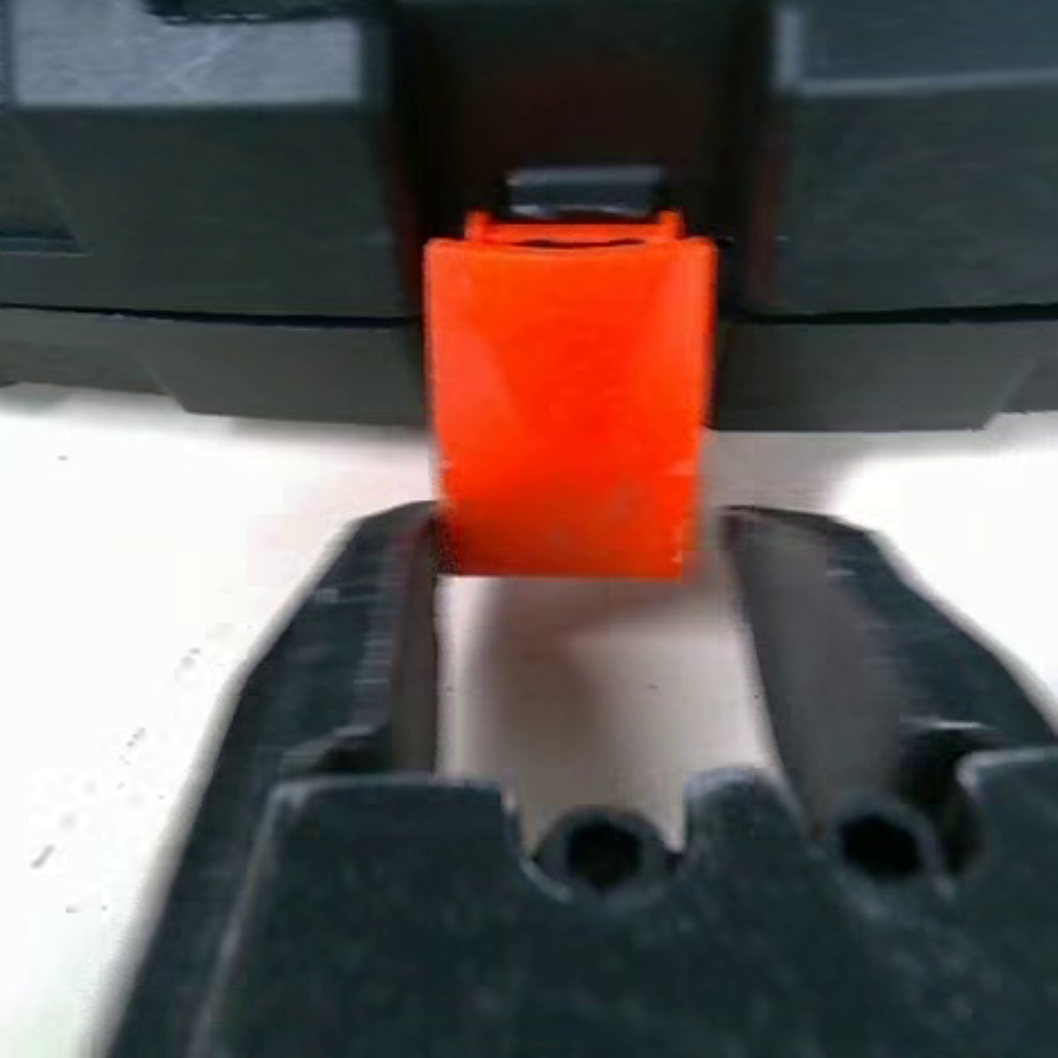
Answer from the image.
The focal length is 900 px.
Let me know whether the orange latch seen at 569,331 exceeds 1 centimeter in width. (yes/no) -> Yes.
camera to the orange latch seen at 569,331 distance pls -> 0.088 meters from the camera.
